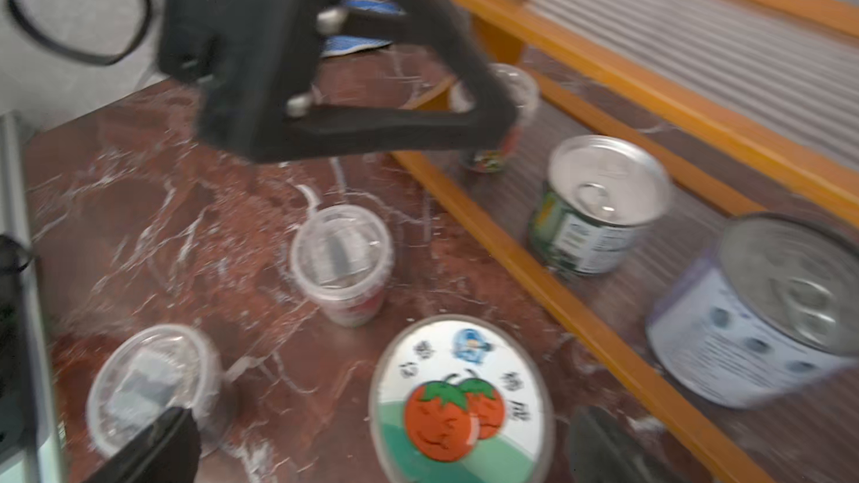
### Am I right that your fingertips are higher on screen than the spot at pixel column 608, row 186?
No.

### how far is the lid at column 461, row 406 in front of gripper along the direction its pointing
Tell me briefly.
6 centimetres.

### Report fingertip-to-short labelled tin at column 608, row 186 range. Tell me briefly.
It measures 24 centimetres.

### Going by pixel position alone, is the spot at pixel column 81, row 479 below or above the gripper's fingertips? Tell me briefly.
In the picture, the spot at pixel column 81, row 479 is below the gripper's fingertips.

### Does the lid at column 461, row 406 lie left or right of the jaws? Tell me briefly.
Should be right.

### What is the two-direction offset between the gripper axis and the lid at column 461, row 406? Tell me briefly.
Move 4 centimetres to the right and 7 centimetres down.

